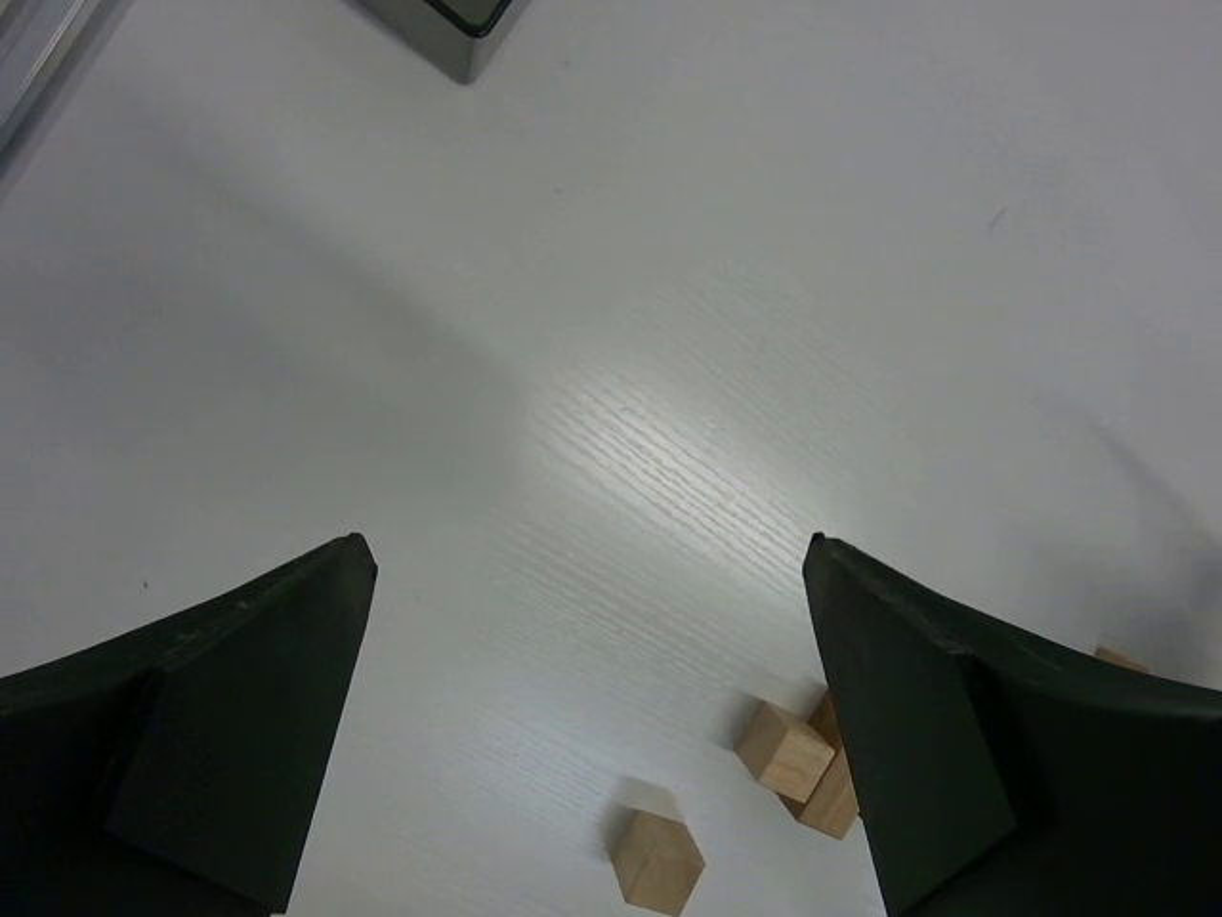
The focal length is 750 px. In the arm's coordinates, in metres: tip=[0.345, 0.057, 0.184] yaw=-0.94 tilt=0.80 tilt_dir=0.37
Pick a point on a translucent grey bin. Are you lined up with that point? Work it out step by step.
Translucent grey bin: pixel (455, 33)
Spot straight below the gripper: (494, 461)
Gap right in the image ≈ -0.016 m
Gap up in the image ≈ 0.146 m
Image right, in the arm's axes = (cos(yaw), sin(yaw)) = (cos(-0.94), sin(-0.94)) = (0.590, -0.808)
Image up, in the arm's axes = (-sin(yaw), cos(yaw)) = (0.808, 0.590)
Move = gap right · image right + gap up · image up = -0.016 · (0.590, -0.808) + 0.146 · (0.808, 0.590) = (0.109, 0.099) m
Target = tip + move = (0.345, 0.057) + (0.109, 0.099) = (0.454, 0.156) m
Distance to move = √(0.109² + 0.099²) = 0.147 m
Lined up (within 0.02 m)? 0.147 ≥ 0.02, so no
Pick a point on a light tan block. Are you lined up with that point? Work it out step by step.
Light tan block: pixel (659, 864)
Spot straight below the gripper: (494, 461)
Gap right in the image ≈ 0.068 m
Gap up in the image ≈ -0.186 m
Image right, in the arm's axes = (cos(yaw), sin(yaw)) = (cos(-0.94), sin(-0.94)) = (0.590, -0.808)
Image up, in the arm's axes = (-sin(yaw), cos(yaw)) = (0.808, 0.590)
Move = gap right · image right + gap up · image up = 0.068 · (0.590, -0.808) + (-0.186) · (0.808, 0.590) = (-0.110, -0.165) m
Target = tip + move = (0.345, 0.057) + (-0.110, -0.165) = (0.235, -0.108) m
Distance to move = √((-0.110)² + (-0.165)²) = 0.198 m
Lined up (within 0.02 m)? 0.198 ≥ 0.02, so no
